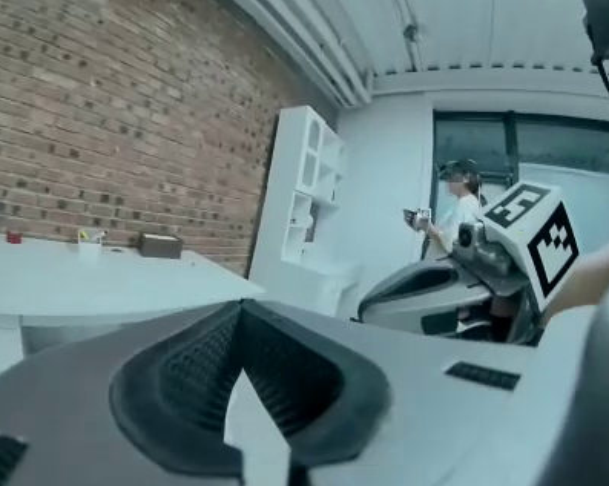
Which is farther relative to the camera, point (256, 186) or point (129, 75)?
point (256, 186)

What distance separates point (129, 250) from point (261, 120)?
1285mm

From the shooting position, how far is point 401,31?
5.162ft

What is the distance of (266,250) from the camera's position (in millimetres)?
1695

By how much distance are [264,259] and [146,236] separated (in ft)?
3.014

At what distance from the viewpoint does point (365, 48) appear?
188.1 cm

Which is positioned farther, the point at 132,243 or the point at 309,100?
the point at 309,100

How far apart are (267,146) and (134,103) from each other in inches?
41.71

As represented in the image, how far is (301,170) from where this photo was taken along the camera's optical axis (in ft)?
5.199

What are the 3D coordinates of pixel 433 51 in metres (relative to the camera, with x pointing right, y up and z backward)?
(1.422, 1.754, -1.787)

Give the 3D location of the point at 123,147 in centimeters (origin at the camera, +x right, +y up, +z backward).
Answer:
(-81.7, 41.6, -77.9)

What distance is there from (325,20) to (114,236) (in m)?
2.377

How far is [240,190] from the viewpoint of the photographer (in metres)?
1.528

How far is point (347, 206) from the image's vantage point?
8.720 feet

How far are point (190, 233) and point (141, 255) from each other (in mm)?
400

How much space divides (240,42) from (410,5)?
1.447 meters

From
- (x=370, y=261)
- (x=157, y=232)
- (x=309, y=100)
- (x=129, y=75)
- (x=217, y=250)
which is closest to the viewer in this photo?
(x=129, y=75)

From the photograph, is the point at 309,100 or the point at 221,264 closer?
the point at 221,264

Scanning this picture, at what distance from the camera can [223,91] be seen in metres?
1.173

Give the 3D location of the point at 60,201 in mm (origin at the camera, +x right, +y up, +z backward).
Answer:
(-987, 120, -606)

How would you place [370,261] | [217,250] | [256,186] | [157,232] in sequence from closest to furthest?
[157,232] < [217,250] < [256,186] < [370,261]

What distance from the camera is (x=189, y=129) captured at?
1.056 m

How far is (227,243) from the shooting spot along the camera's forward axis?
5.083 feet
